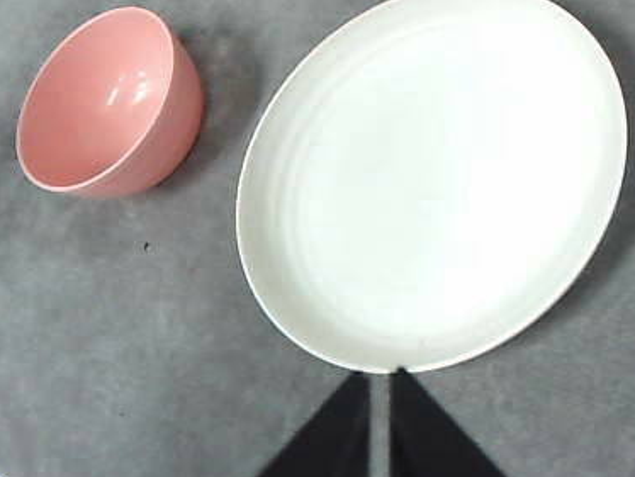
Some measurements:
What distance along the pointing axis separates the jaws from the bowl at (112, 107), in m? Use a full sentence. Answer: In the gripper's forward direction, the gap from the tips to the bowl at (112, 107) measures 0.388 m.
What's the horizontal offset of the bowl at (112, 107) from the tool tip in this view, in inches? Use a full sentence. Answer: The lateral offset of the bowl at (112, 107) from the gripper fingertips is 6.8 in to the left.
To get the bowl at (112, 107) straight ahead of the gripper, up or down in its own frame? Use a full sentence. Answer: For pointing at the bowl at (112, 107), the required vertical shift in the gripper's frame is down.
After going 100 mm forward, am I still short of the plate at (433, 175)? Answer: Yes.
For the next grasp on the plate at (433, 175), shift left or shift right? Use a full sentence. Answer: To center on the plate at (433, 175), the arm must translate right.
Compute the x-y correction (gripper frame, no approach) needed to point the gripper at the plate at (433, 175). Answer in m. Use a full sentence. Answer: The alignment correction needed for the plate at (433, 175) in the gripper frame is 0.028 m to the right and 0.048 m down.
